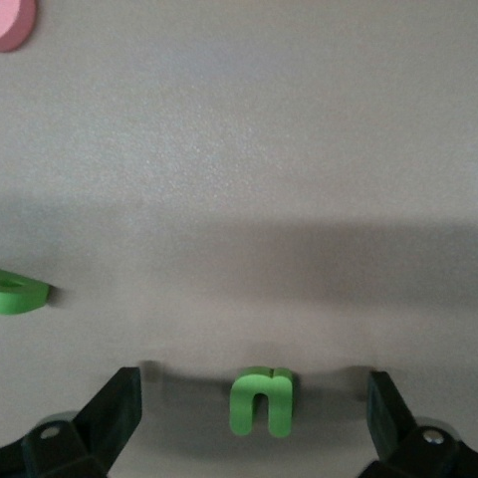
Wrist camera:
The pink letter seen at (2, 30) is located 16.6 centimetres from the end effector's fingertips.
In the wrist camera view, aligning the jaws with the small green letter seen at (257, 380) takes a move of 0.2 centimetres to the right and 1.2 centimetres up.
From the viewpoint of this photo, the small green letter seen at (257, 380) is 14.5 centimetres away.
